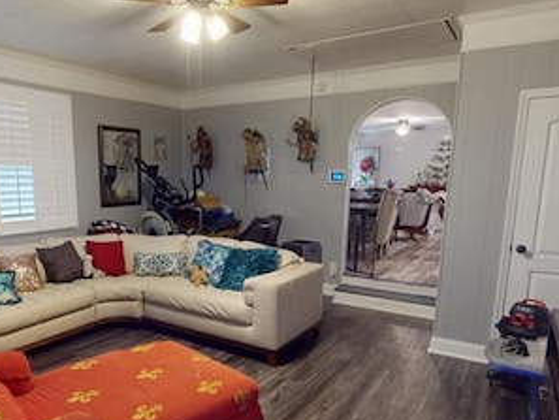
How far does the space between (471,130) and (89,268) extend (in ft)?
11.5

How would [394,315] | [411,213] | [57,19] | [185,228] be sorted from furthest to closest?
1. [411,213]
2. [185,228]
3. [394,315]
4. [57,19]

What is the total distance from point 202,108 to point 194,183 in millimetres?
1014

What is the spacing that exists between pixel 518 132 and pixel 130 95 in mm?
4016

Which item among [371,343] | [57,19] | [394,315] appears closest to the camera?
[57,19]

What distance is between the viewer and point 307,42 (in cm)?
411

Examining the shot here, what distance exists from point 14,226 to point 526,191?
435 cm

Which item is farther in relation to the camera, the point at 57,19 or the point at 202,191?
the point at 202,191

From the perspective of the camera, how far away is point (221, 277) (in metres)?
3.90

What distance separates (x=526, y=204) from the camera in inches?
139

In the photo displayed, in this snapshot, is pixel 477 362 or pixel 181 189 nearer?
pixel 477 362

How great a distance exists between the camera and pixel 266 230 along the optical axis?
5.46 m

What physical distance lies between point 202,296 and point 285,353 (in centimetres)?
81

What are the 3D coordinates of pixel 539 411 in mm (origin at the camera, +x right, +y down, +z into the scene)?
(1318, 1061, 2456)

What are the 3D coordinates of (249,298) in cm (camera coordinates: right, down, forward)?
(-26, 69, 338)

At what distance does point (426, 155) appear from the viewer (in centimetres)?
1164

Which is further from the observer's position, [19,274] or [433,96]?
[433,96]

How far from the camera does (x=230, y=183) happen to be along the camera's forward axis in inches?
240

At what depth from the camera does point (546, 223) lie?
3.48 meters

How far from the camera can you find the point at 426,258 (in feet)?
25.0

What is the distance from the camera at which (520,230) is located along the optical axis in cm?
355

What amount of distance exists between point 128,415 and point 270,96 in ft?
15.0

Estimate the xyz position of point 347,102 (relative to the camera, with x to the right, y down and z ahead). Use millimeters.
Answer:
(689, -1166, 5352)
